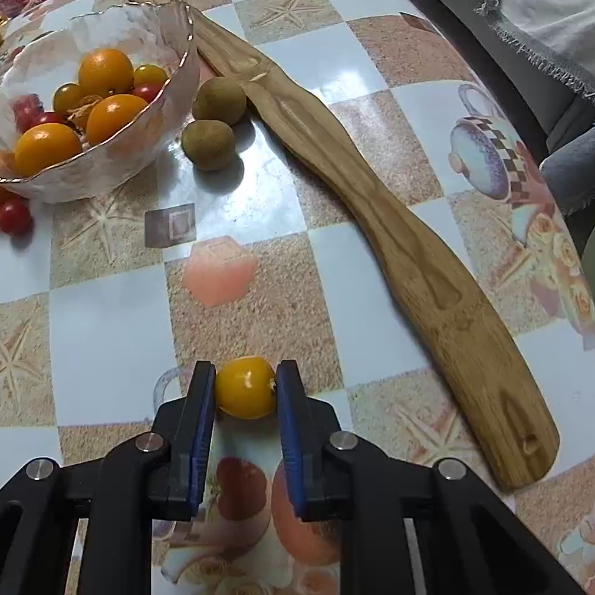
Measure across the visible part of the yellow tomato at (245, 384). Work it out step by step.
Actual size ≈ 2.2 cm
Opposite edges: (245, 355), (245, 420)
Size in the image = 420 - 355 = 65 px
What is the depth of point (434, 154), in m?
0.142
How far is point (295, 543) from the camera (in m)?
0.112
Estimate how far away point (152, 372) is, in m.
0.141
